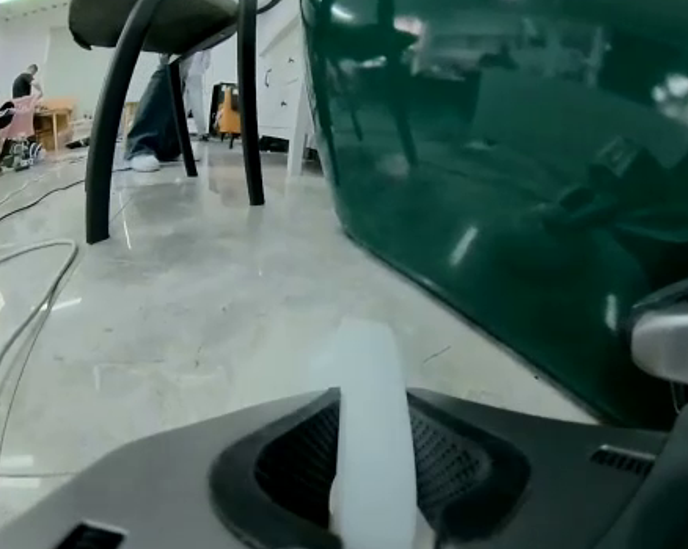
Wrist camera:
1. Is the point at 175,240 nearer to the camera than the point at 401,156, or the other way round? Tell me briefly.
The point at 401,156 is nearer.
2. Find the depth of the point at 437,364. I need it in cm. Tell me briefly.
Looks like 20.5 cm.
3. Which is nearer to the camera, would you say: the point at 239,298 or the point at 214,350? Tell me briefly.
It looks like the point at 214,350 is nearer.
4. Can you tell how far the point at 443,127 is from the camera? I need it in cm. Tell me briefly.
That's 21.1 cm.
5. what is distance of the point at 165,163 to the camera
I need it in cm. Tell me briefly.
Roughly 91.7 cm from the viewpoint.
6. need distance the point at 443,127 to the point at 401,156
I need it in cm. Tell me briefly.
My estimate is 6.6 cm.
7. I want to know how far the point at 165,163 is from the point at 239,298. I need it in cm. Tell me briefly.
It's about 113.1 cm.
